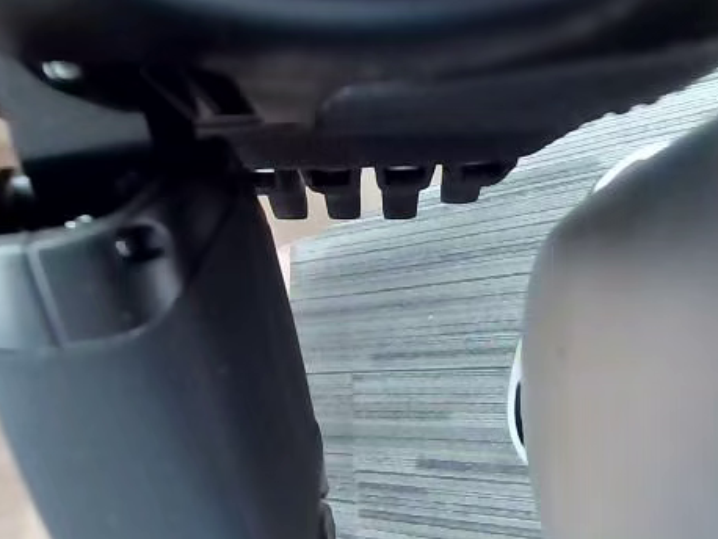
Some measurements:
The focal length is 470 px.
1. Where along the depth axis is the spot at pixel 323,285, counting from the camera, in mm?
Approximately 756 millimeters.
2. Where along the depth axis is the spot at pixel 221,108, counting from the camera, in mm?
Approximately 57 millimeters.
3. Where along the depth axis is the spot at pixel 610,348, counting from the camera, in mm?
Approximately 101 millimeters.
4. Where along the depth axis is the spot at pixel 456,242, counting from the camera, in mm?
Approximately 674 millimeters.
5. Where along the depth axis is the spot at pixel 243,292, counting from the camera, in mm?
Approximately 64 millimeters.
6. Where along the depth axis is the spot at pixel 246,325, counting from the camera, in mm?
Approximately 64 millimeters.
